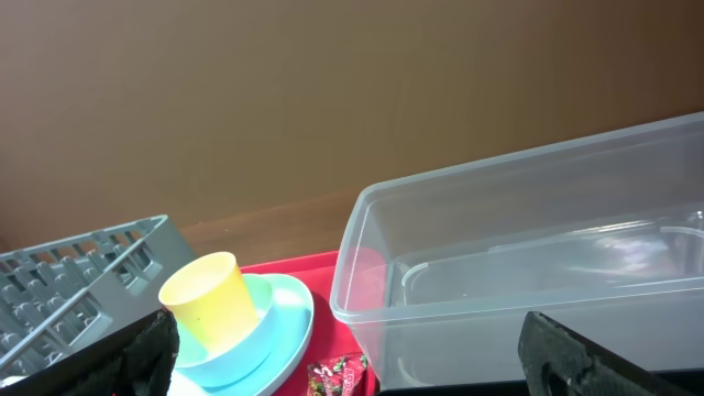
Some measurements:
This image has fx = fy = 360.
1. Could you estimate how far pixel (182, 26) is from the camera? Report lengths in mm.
543
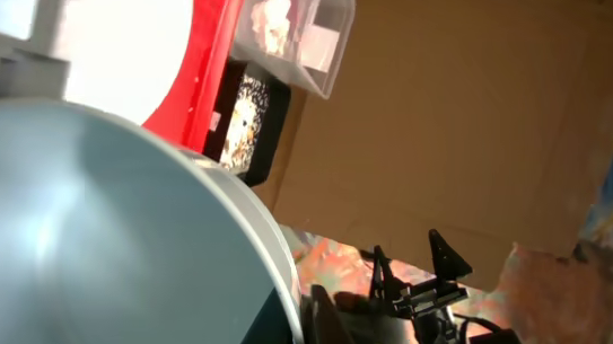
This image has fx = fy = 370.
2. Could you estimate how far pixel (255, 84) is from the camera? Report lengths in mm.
587
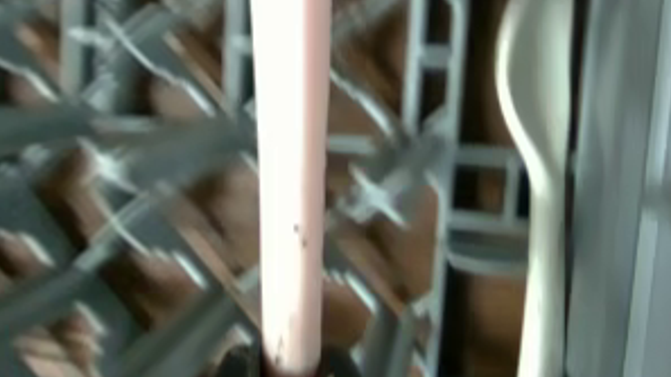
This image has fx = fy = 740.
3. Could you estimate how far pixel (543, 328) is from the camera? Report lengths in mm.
192
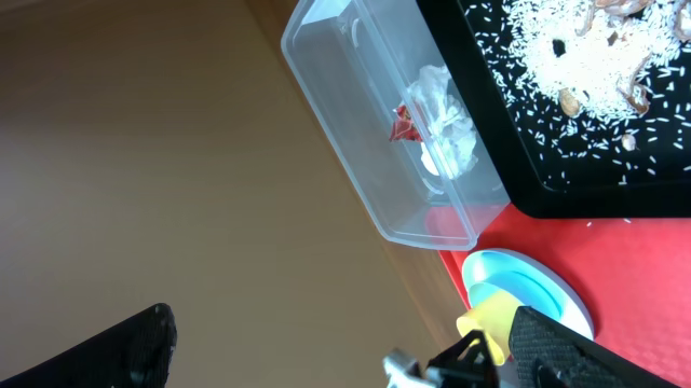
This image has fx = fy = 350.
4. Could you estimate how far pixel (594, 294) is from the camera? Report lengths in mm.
394
